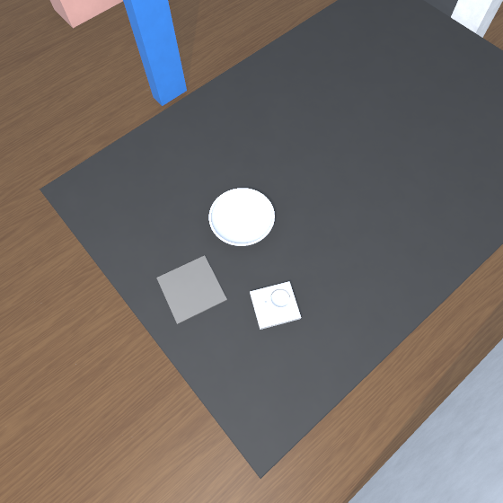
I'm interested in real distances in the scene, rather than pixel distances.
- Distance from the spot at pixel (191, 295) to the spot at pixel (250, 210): 23cm
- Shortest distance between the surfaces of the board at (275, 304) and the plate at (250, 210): 10cm
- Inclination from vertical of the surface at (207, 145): 90 degrees
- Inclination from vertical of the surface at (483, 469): 0 degrees
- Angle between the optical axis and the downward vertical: 24 degrees
